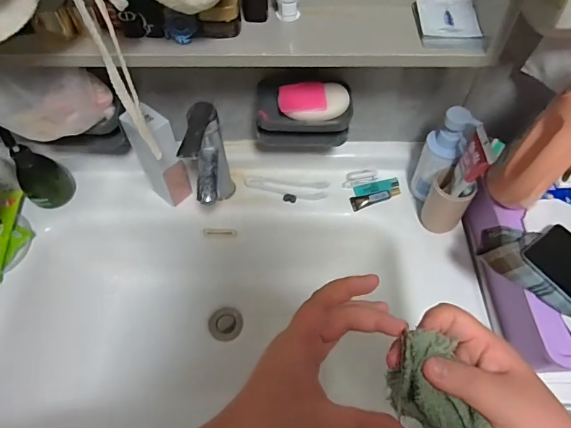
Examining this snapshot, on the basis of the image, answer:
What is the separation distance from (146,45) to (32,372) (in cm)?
50.1

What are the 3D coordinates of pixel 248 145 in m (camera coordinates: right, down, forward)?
(-0.062, -0.119, 0.714)

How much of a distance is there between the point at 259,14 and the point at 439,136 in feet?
1.005

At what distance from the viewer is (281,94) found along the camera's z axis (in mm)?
544

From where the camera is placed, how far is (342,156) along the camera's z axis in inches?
28.74

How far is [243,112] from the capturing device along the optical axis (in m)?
0.696

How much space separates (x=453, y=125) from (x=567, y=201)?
192mm

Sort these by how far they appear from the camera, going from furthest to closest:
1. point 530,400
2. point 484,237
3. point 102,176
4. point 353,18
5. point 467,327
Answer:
point 102,176 > point 484,237 > point 353,18 > point 467,327 > point 530,400

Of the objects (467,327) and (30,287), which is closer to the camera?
(467,327)

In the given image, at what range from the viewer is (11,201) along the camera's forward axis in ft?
2.262

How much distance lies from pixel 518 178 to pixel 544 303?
148 mm

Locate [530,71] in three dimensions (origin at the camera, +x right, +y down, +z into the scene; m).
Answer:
(0.331, -0.192, 0.538)

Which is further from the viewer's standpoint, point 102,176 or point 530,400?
point 102,176

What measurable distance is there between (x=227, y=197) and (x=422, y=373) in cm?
50.4

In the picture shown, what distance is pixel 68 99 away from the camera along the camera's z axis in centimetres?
52.1

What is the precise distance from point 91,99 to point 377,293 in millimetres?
491

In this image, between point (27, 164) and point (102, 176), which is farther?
point (102, 176)

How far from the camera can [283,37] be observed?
49.8 cm

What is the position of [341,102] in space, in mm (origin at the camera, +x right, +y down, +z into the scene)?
(75, -148, 544)

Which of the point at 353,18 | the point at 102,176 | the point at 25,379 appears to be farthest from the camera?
the point at 102,176

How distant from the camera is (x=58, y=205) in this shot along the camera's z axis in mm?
700

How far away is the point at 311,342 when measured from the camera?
10.38 inches

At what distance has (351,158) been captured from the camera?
2.390 feet
